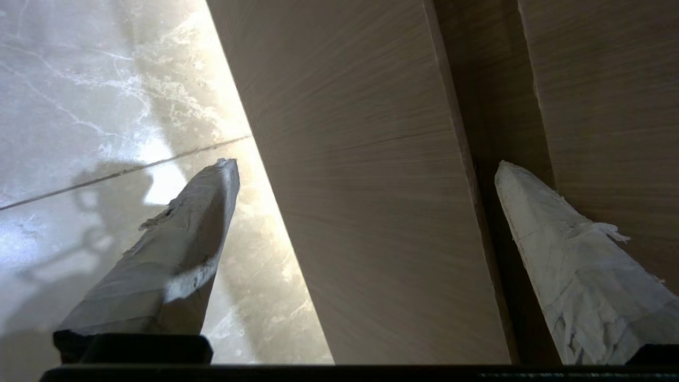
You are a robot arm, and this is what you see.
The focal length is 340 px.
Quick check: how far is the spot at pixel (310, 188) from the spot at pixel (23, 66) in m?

0.425 m

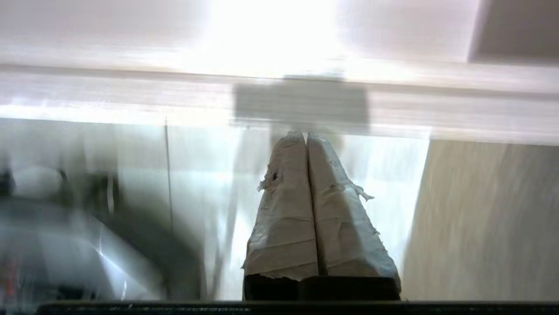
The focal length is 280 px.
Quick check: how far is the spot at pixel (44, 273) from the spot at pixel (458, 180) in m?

0.686 m

